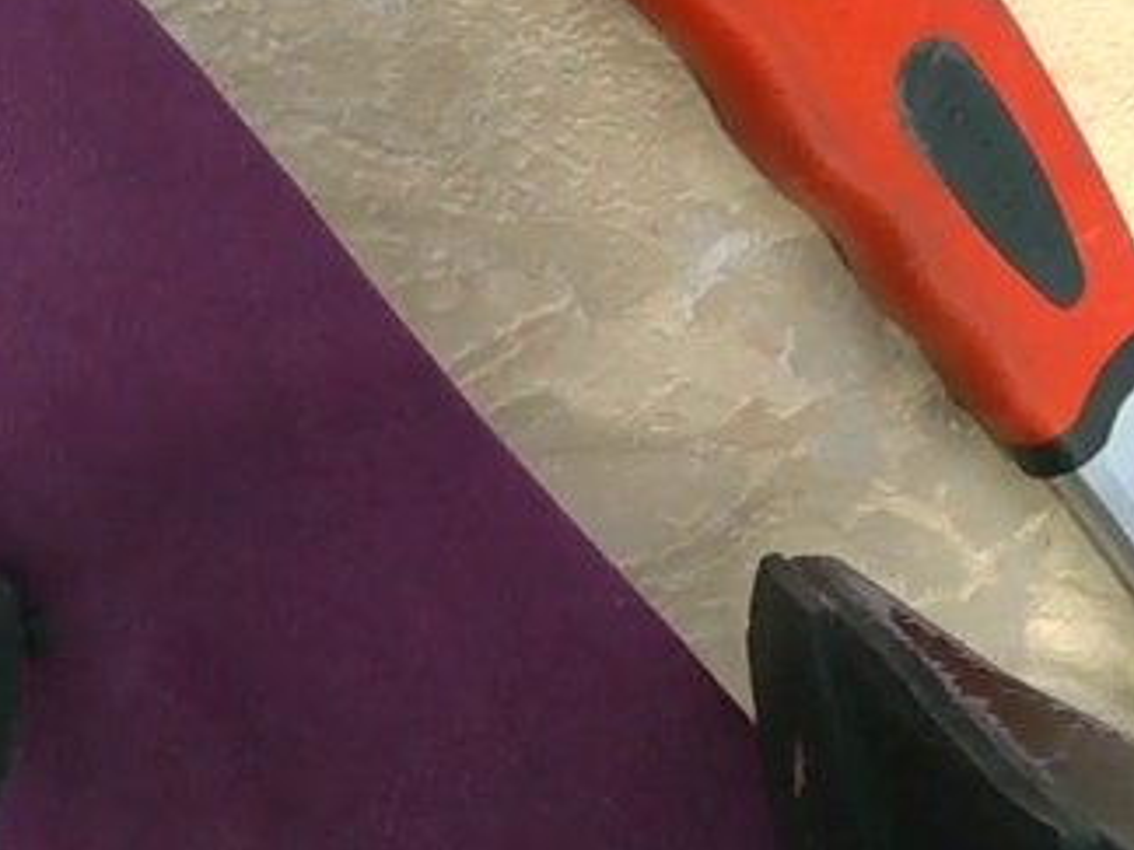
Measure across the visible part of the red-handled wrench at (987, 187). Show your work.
Physical size: about 3.3 cm
Endpoints: (861, 286), (1074, 120)
Apparent size = sqrt((1074 - 861)^2 + (286 - 120)^2) = 270 px
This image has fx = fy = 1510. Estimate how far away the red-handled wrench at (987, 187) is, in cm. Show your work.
Distance from the camera = focal length * physical size / apparent size = 1510 * 3.3 / 270 = 18.5 cm
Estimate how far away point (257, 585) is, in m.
0.162
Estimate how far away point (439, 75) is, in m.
0.166
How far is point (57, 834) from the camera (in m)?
0.153
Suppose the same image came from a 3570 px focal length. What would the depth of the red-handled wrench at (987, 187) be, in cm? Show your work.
Distance from the camera = focal length * physical size / apparent size = 3570 * 3.3 / 270 = 43.6 cm
